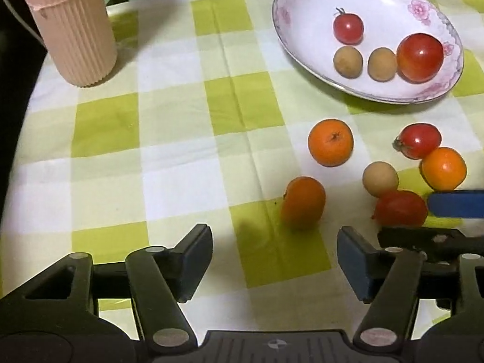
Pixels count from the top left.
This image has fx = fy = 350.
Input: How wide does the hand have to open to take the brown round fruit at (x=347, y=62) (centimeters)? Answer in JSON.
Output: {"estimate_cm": 2.8}
